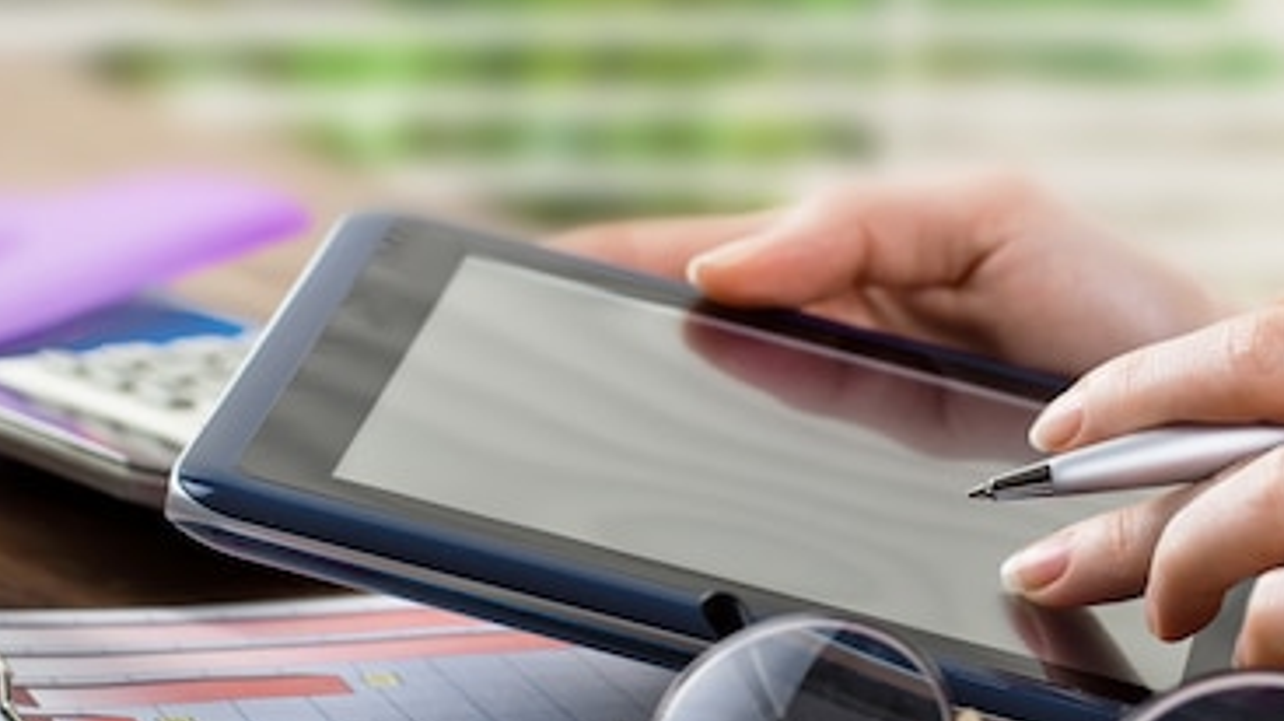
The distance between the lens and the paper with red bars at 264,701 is 78 cm.
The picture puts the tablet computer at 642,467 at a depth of 78 cm.
